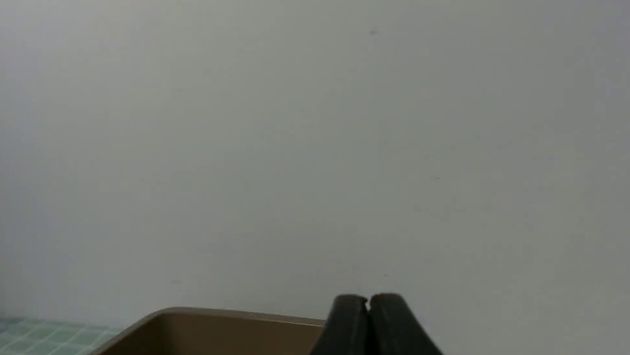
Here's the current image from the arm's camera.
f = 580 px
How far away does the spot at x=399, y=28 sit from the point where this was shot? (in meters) 0.570 m
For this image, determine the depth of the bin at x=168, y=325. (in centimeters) 74.3 cm
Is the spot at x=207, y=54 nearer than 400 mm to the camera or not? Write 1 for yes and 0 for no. 0
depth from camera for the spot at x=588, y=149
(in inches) 21.6 in
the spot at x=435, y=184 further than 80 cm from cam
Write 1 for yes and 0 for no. 0
